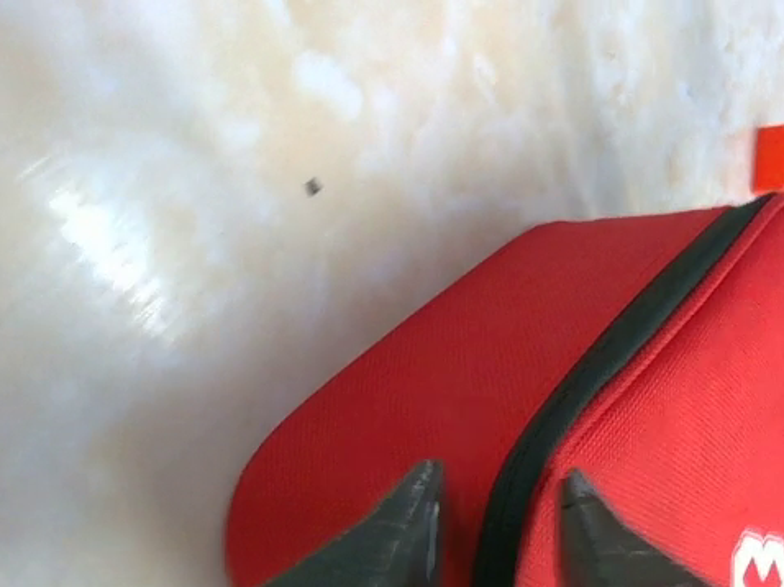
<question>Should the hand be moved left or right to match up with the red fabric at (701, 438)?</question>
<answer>right</answer>
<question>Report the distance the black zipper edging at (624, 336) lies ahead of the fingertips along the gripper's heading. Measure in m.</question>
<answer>0.047</answer>
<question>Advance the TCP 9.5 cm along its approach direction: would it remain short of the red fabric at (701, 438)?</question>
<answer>No.</answer>
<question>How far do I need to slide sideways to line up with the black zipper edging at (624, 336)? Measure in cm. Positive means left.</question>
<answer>-3.3</answer>
